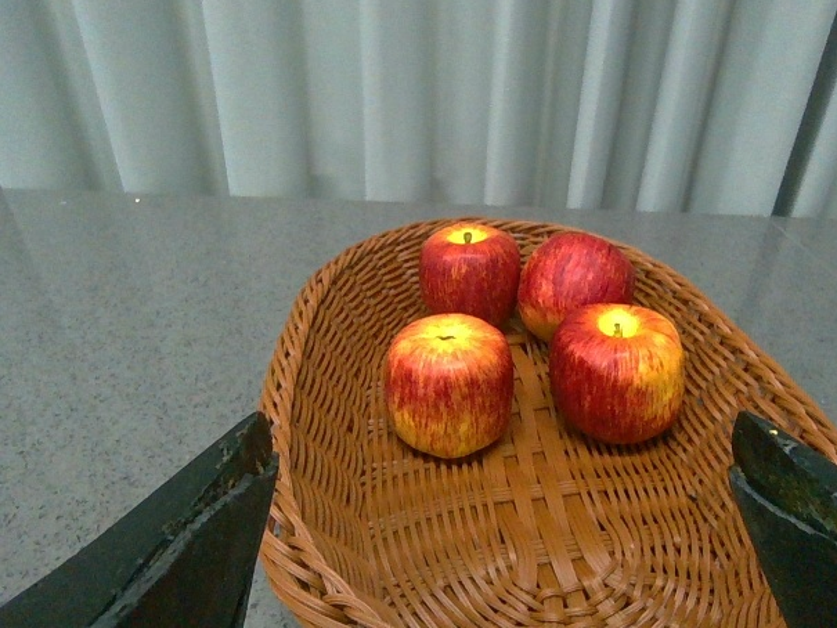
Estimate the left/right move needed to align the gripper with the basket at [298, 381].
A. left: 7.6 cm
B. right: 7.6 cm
A.
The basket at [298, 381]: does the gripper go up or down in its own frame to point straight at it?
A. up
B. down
B.
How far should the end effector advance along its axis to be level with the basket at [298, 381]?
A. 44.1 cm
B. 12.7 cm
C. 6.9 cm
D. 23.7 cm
B.
